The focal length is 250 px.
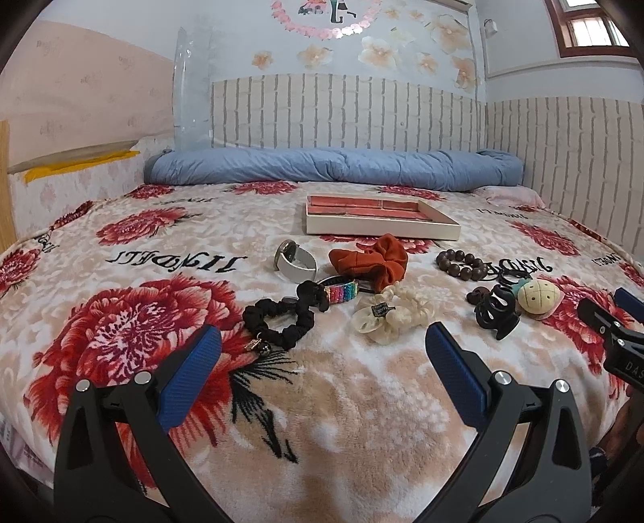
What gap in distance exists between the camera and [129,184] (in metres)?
0.885

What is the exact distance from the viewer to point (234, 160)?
3.329 feet

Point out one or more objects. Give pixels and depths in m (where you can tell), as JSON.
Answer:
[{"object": "cream scrunchie", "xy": [389, 316], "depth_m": 0.207}, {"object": "brown bead bracelet", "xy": [461, 264]}, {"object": "cream plush clip", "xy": [537, 300]}, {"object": "black scrunchie", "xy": [282, 320], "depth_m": 0.234}, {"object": "white-strap watch", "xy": [296, 262]}, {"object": "rust scrunchie", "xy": [372, 262], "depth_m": 0.280}]

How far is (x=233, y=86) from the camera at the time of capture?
119.4 centimetres

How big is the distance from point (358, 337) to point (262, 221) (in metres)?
0.384

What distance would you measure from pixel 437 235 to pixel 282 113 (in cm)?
124.0

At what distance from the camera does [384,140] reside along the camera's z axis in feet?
4.510

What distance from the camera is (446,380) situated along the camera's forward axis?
0.277ft

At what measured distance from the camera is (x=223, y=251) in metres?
0.385

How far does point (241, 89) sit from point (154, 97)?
1.751ft

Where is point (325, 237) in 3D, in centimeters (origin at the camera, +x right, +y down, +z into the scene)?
(0.6, -3.4, 45.7)

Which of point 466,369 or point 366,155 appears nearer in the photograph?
point 466,369

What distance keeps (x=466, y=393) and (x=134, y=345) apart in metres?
0.238

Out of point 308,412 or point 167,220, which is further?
point 167,220

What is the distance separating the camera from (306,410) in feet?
0.456

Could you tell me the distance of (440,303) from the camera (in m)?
0.260

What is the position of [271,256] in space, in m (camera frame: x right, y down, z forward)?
(-0.077, 0.000, 0.375)

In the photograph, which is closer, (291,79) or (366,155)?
(366,155)
